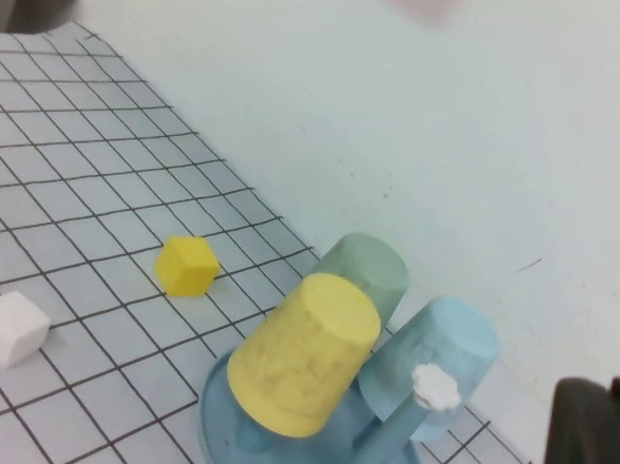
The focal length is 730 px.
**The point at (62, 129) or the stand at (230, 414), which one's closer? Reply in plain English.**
It's the stand at (230, 414).

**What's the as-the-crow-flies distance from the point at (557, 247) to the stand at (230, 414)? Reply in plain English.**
Just about 26.1cm.

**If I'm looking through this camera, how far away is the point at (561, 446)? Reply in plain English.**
Depth: 11.0cm.

